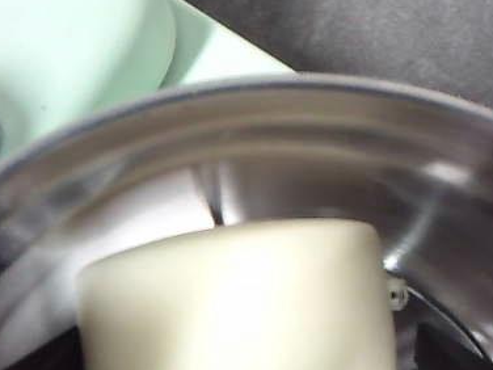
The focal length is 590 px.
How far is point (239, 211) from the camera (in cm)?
11.5
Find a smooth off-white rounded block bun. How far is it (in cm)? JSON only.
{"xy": [247, 329], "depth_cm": 9.7}
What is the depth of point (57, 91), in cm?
14.7
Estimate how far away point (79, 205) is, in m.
0.10
